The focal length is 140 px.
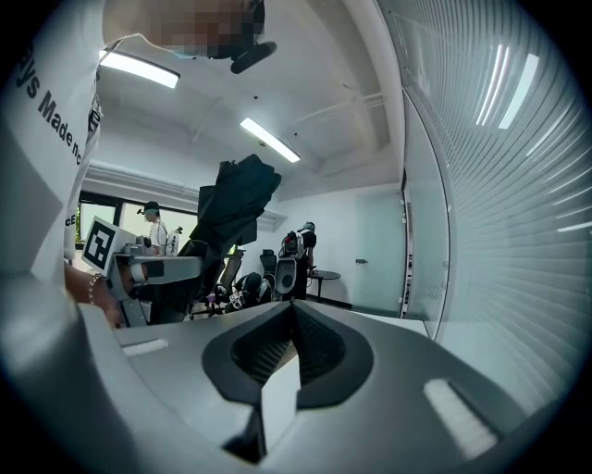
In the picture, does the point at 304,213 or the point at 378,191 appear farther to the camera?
the point at 304,213

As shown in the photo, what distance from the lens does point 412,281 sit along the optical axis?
52.33 inches

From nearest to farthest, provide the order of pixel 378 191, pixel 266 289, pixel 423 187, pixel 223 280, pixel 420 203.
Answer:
pixel 423 187 → pixel 420 203 → pixel 266 289 → pixel 223 280 → pixel 378 191

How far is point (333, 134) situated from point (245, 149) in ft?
6.158

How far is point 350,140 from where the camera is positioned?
2.433 metres

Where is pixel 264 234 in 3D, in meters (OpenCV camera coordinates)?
(-0.890, -0.008, 3.765)

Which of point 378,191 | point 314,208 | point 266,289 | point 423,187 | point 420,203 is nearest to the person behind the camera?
point 423,187

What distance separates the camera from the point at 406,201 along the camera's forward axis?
2.096 meters

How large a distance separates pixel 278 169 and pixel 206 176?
1897mm

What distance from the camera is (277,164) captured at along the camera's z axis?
334.0 centimetres

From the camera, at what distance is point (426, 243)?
0.848 m

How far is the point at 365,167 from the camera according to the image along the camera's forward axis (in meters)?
2.626

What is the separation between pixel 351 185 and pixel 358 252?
140.6 cm

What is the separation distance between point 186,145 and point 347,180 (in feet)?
10.850

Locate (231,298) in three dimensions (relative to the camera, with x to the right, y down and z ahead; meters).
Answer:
(-0.784, 0.769, 1.517)

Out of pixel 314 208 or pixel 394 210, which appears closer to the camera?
pixel 394 210

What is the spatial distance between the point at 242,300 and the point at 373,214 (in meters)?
2.577

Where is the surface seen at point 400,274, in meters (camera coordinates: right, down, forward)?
(1.787, 0.677, 2.024)

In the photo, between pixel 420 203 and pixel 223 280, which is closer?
pixel 420 203

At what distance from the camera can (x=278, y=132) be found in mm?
2287

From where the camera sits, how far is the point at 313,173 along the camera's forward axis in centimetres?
339.4

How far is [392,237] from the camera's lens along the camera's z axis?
218.8cm

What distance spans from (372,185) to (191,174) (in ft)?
11.415
